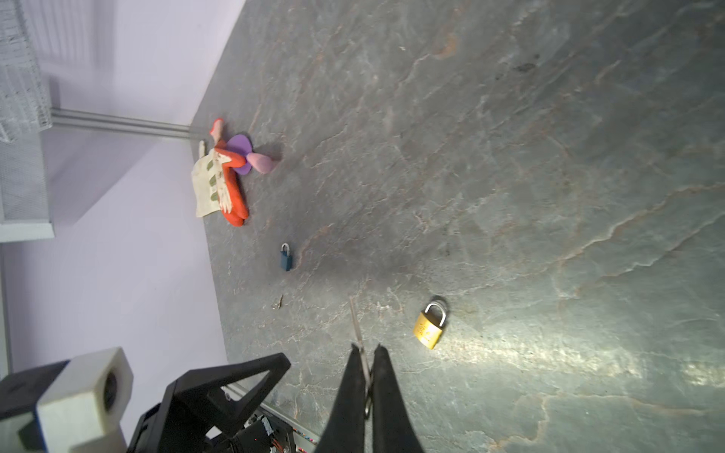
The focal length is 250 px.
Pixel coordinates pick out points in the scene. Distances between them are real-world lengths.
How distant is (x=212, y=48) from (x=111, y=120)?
0.39 meters

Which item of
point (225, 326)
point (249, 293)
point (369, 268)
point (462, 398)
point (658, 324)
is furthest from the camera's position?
point (225, 326)

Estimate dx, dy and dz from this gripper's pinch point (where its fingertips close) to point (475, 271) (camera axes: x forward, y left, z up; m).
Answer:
(0.120, -0.092, 0.008)

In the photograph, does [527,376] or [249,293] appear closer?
[527,376]

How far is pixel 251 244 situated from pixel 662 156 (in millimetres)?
566

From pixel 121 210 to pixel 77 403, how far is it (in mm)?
777

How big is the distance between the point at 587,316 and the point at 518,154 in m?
0.11

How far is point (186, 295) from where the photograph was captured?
2.363 ft

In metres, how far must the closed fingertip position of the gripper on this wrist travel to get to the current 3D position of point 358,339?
0.23

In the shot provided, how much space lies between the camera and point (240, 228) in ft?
1.84

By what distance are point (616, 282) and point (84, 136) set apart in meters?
1.06

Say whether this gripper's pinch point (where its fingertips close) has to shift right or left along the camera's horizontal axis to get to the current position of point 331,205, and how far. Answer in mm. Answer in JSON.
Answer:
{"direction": "left", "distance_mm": 45}

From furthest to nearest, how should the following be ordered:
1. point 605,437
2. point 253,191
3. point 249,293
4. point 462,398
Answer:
point 249,293 → point 253,191 → point 462,398 → point 605,437

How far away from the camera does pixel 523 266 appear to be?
0.19 m

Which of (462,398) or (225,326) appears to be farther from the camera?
(225,326)

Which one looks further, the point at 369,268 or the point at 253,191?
the point at 253,191

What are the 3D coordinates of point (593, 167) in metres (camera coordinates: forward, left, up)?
(0.158, -0.141, 0.030)

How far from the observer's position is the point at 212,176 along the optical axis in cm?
62.2

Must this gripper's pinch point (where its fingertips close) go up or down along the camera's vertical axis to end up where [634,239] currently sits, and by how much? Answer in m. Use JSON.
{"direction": "up", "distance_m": 0.039}

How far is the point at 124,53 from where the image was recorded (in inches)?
21.20

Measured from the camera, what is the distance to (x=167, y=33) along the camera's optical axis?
0.52 meters

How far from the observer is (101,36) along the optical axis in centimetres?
49.6

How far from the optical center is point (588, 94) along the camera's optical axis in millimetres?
157

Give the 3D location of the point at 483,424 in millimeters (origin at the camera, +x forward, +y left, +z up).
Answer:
(221, -102, -168)

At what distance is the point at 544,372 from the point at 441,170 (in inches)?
6.45

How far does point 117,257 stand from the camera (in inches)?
25.78

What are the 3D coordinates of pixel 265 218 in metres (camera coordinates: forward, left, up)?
(0.473, 0.188, 0.000)
